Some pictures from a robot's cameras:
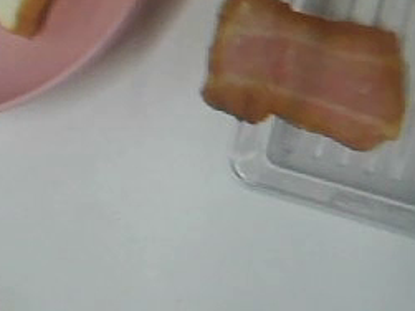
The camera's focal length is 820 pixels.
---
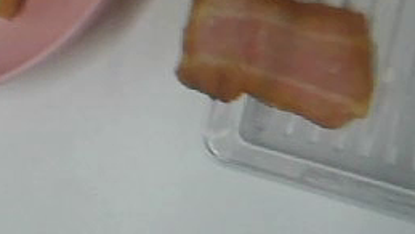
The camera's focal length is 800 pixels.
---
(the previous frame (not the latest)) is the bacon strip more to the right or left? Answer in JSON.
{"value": "right"}
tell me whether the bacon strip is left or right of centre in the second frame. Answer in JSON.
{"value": "right"}
